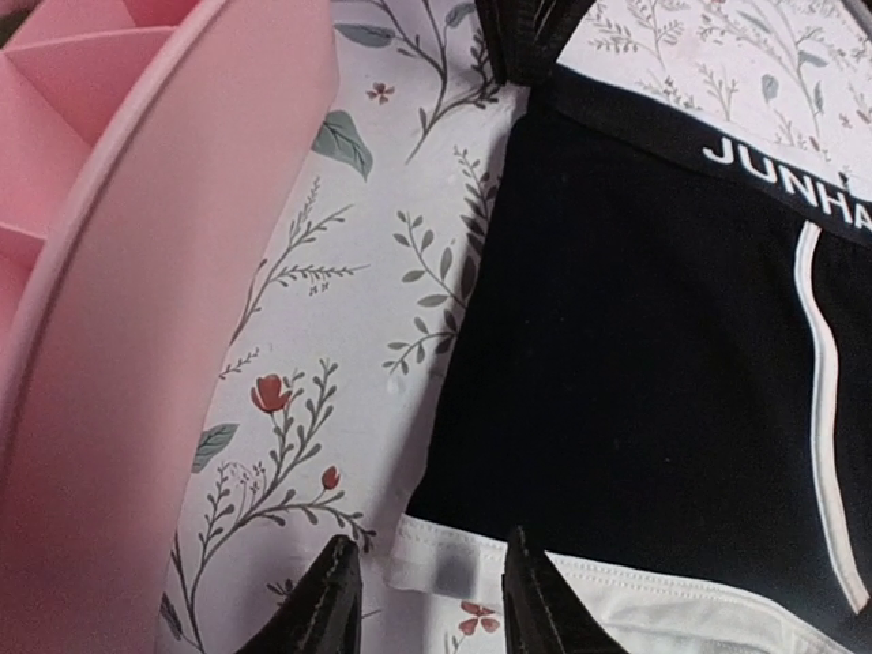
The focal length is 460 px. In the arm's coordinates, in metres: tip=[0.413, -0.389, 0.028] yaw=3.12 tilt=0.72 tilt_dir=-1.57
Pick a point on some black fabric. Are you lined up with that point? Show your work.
Black fabric: at (624, 402)
Going straight down, the gripper lands at: (434, 544)
Error right in the picture ≈ 0.054 m
Error up in the picture ≈ 0.035 m
Picture right, in the arm's axes = (cos(yaw), sin(yaw)) = (cos(3.12), sin(3.12)) = (-1.000, 0.022)
Picture up, in the arm's axes = (-sin(yaw), cos(yaw)) = (-0.022, -1.000)
Move = error right × picture right + error up × picture up = 0.054 × (-1.000, 0.022) + 0.035 × (-0.022, -1.000) = (-0.055, -0.034) m
Target = tip + move = (0.413, -0.389) + (-0.055, -0.034) = (0.358, -0.423) m
Length of the move = √((-0.055)² + (-0.034)²) = 0.065 m
Lined up (within 0.02 m)? 0.065 ≥ 0.02, so no
